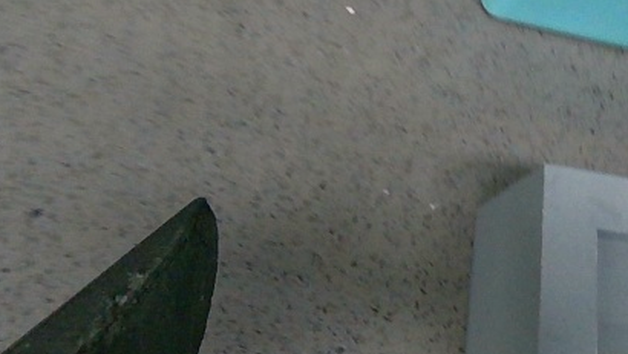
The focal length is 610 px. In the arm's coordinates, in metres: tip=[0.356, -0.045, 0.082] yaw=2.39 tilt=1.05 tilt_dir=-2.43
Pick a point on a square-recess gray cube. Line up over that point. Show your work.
Square-recess gray cube: at (616, 347)
Going straight down, the gripper lands at: (341, 351)
Offset right in the image ≈ 0.085 m
Offset up in the image ≈ -0.004 m
Image right, in the arm's axes = (cos(yaw), sin(yaw)) = (cos(2.39), sin(2.39)) = (-0.731, 0.683)
Image up, in the arm's axes = (-sin(yaw), cos(yaw)) = (-0.683, -0.731)
Move = offset right * image right + offset up * image up = 0.085 * (-0.731, 0.683) + (-0.004) * (-0.683, -0.731) = (-0.059, 0.061) m
New position = tip + move = (0.356, -0.045) + (-0.059, 0.061) = (0.297, 0.016) m
Length of the move = sqrt((-0.059)^2 + 0.061^2) = 0.085 m
Lined up already (within 0.02 m)? 0.085 >= 0.02, so no
